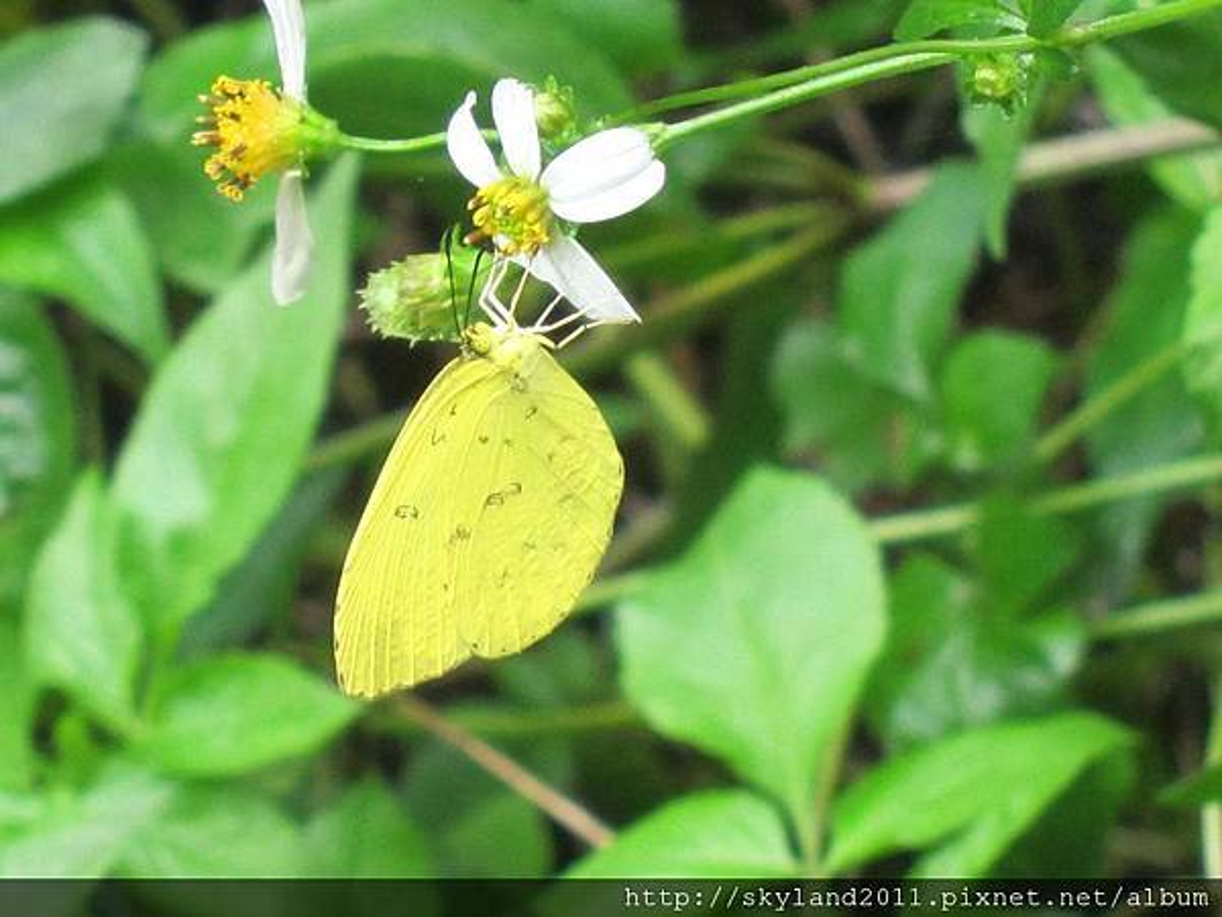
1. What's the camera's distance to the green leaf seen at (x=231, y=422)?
8.5 in
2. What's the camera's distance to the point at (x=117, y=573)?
8.3 in
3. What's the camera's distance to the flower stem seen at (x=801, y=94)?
5.7 in
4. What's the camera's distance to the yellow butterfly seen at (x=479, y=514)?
7.0 in
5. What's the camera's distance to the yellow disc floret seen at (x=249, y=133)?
6.5 in
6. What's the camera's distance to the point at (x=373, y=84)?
8.7 in
